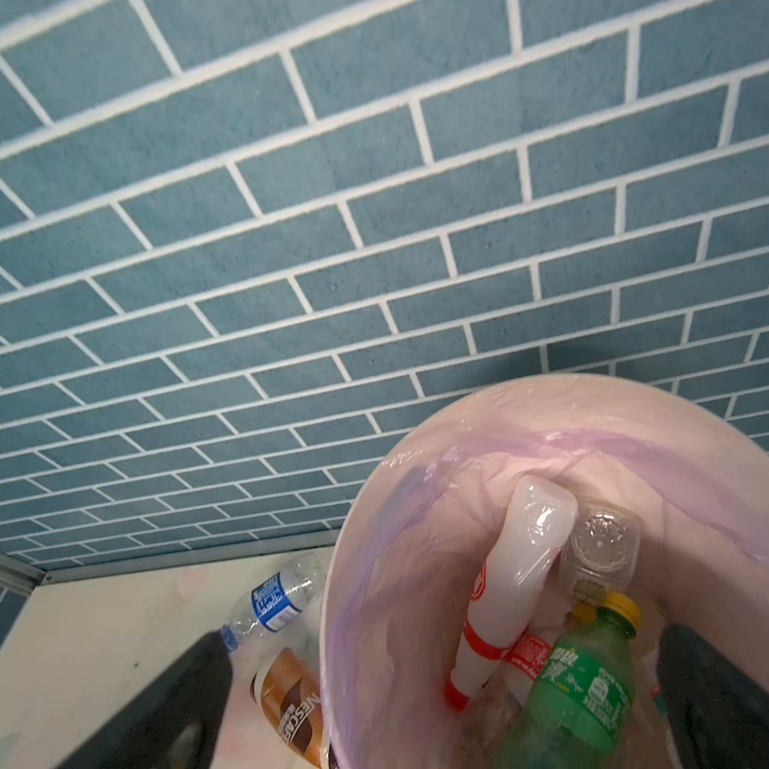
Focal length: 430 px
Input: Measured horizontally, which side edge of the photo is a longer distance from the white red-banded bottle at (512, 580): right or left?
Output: left
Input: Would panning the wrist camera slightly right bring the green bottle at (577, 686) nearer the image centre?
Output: yes
